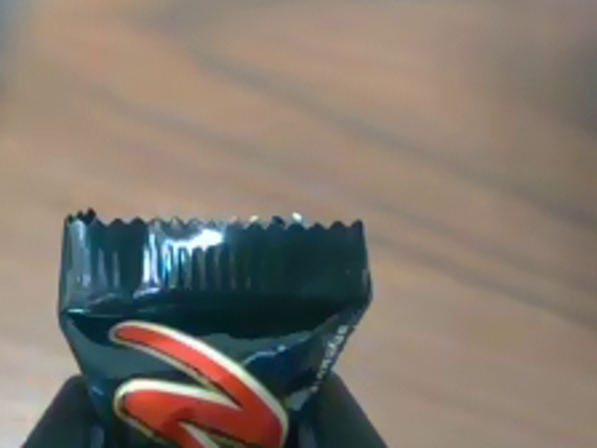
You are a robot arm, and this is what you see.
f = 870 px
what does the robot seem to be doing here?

it seems to be gripping or picking up a dark, shiny wrapped item over a wood-look surface.

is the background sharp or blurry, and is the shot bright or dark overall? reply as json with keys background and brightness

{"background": "blurry", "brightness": "bright"}

how far behind the black chocolate bar at (211, 316), depth-wise, is the spot at (438, 252) (centimeters)?

Roughly 19.9 cm farther from the camera.

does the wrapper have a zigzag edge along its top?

yes, it does

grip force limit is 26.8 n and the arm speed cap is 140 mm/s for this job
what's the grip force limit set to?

the grip force limit is 26.8 n.

